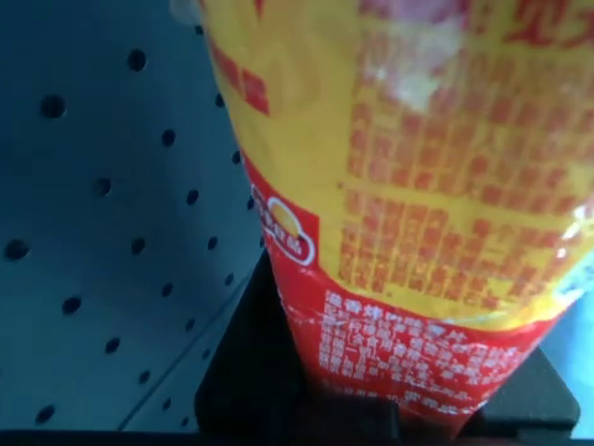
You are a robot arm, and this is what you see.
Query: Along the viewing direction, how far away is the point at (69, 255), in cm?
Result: 11.2 centimeters.
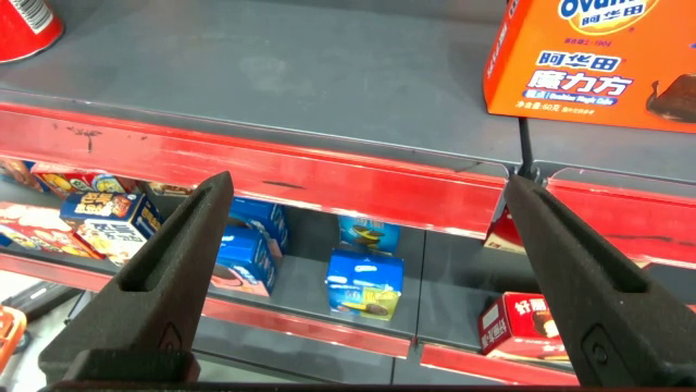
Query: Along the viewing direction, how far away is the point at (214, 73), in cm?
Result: 24.6 centimeters.
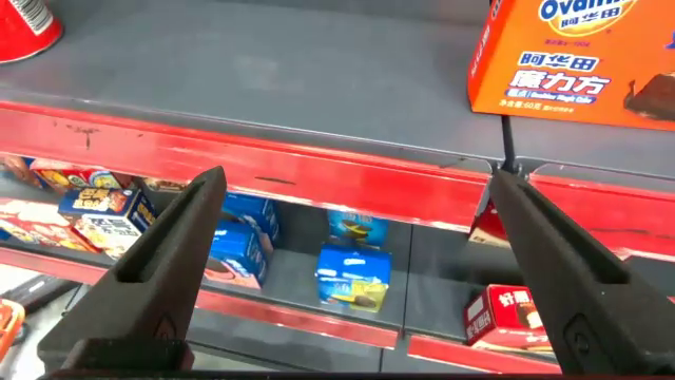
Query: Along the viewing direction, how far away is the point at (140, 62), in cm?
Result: 25.7 centimeters.
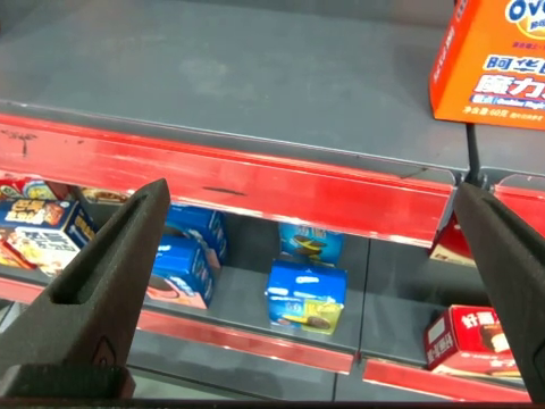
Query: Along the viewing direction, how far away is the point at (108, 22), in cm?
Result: 29.4 centimeters.
